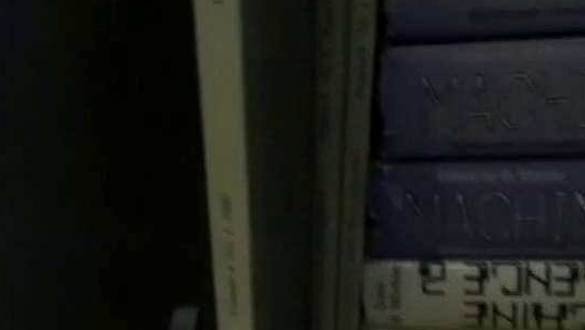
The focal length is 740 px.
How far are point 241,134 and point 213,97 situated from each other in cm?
1.1

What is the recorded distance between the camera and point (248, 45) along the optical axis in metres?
0.181

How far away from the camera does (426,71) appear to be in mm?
249

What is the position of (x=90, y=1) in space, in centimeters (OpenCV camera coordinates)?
(-6.9, -5.5, 25.6)

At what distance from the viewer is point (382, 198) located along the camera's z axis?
26.8cm

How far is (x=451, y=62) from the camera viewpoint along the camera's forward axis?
24.6 cm

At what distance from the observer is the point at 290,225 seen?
0.807ft

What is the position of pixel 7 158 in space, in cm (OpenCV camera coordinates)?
(-8.2, -0.2, 21.1)

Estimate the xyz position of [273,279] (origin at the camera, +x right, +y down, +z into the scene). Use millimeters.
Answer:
(-6, 36, 231)

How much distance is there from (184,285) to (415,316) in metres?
0.137

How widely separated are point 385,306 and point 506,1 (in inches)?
4.58

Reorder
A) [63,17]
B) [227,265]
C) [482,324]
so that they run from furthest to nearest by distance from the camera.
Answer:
[482,324] → [63,17] → [227,265]

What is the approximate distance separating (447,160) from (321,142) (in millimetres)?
44

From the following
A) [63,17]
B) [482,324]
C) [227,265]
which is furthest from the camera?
[482,324]

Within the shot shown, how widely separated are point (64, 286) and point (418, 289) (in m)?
0.128

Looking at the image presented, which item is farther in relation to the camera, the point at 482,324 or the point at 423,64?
the point at 482,324

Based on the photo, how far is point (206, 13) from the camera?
173mm

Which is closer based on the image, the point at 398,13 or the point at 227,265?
the point at 227,265

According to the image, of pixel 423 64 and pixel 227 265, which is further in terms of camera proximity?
pixel 423 64

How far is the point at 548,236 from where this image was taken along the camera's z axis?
0.850 ft

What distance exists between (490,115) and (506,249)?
0.049m

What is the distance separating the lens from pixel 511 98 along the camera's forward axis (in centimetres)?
24.6

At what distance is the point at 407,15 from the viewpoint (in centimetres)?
24.2
